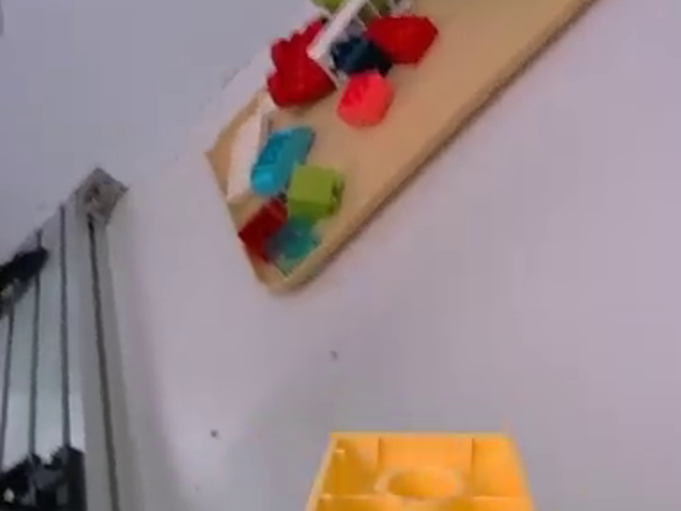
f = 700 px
> What's the camera depth reading for the point at x=556, y=411? In cm, please.
It's 30.0 centimeters away.
> What is the distance between the camera and the point at x=540, y=508? In cm, please.
The depth is 28.2 centimeters.
> Could you tell me how far apart the point at x=556, y=411 and the point at x=478, y=63 really are? In cm, please.
26.8 centimeters or so.
> Compare the depth of the point at x=510, y=188 and the point at x=581, y=417; which is closer to the camera?
That would be the point at x=581, y=417.
